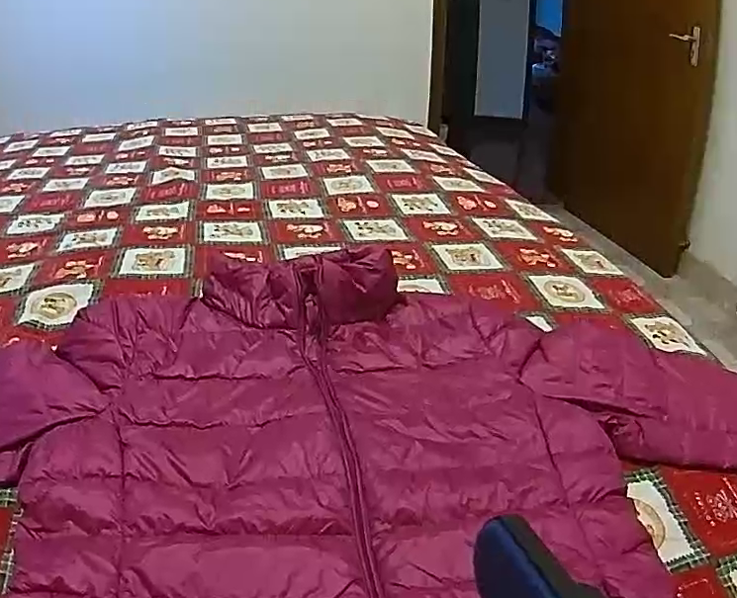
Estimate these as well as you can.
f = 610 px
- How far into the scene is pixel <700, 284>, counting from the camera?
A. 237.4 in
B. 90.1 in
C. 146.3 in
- B. 90.1 in
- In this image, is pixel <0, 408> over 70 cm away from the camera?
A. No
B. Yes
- A. No
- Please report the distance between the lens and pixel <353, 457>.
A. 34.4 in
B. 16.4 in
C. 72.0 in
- B. 16.4 in
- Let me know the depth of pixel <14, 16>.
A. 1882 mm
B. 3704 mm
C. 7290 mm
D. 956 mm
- A. 1882 mm
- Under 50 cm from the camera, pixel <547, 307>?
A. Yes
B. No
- B. No
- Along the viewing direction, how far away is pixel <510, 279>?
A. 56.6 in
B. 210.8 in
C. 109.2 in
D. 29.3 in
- D. 29.3 in
